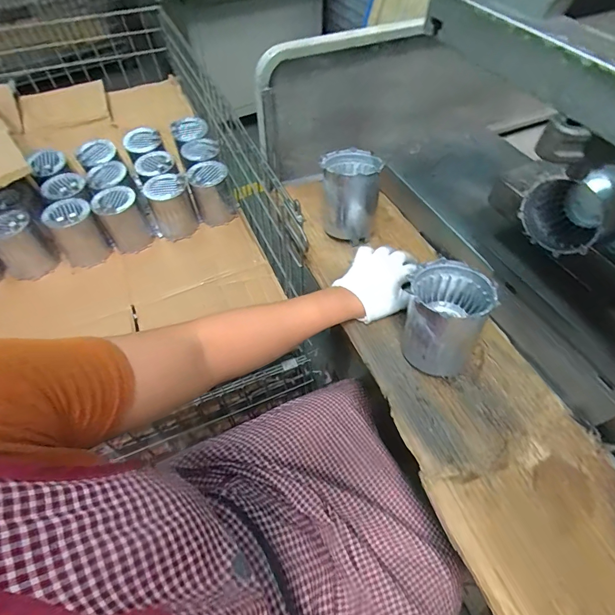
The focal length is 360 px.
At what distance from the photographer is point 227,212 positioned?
845 mm

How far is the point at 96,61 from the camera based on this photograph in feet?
3.76

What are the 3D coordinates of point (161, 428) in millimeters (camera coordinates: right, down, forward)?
(-330, 274, 833)

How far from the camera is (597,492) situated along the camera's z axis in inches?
15.62

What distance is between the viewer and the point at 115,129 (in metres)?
1.05

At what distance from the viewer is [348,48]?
559mm

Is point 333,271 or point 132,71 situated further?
point 132,71

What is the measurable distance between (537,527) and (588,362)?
0.19m

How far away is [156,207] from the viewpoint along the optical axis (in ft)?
2.44

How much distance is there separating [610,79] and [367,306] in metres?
0.32

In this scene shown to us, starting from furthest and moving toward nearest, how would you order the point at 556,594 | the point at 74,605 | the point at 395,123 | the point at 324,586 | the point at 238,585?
the point at 395,123
the point at 324,586
the point at 556,594
the point at 238,585
the point at 74,605

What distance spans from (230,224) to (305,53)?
1.338ft

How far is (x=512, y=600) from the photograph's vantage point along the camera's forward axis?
345 mm

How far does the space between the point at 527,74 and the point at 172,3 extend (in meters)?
1.88

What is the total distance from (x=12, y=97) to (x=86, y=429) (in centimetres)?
120.1

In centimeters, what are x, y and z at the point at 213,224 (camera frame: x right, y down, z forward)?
(-21.7, -19.3, 84.3)

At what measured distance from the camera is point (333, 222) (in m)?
0.59

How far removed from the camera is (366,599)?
0.45 metres

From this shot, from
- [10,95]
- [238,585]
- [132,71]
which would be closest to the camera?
[238,585]

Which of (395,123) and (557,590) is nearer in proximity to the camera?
(557,590)

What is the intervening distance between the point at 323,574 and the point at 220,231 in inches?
26.68

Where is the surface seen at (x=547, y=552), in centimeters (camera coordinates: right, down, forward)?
(23.8, 24.2, 36.3)

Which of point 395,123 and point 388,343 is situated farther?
point 395,123
